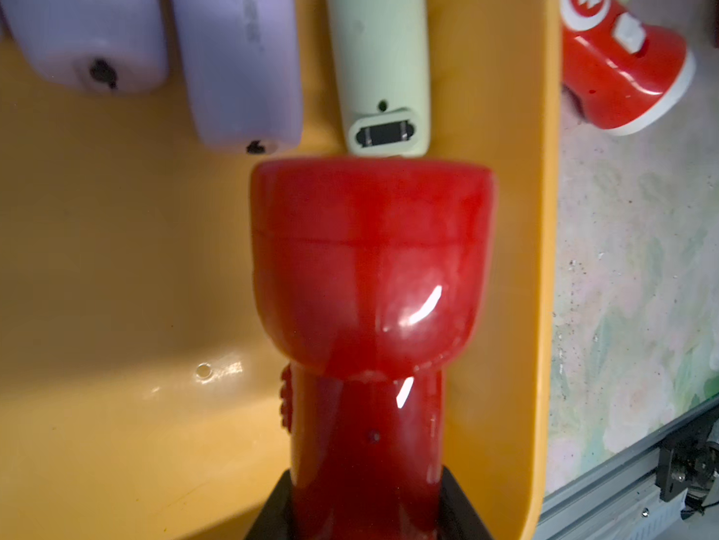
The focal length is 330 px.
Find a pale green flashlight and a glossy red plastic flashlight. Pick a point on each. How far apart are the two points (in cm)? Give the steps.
Pale green flashlight: at (382, 64), depth ~ 11.6 cm
Glossy red plastic flashlight: at (373, 276), depth ~ 5.3 cm
Offset in the image plane ~ 7.2 cm
Depth offset = 11.6 - 5.3 = 6.3 cm
Straight-line distance = sqrt(offset in the image plane**2 + depth offset**2) = sqrt(7.2**2 + 6.3**2) = 9.6 cm
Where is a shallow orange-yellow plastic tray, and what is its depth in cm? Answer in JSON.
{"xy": [542, 235], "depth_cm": 11.3}
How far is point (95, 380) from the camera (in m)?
0.12
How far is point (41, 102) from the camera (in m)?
0.11
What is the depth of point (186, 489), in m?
0.15
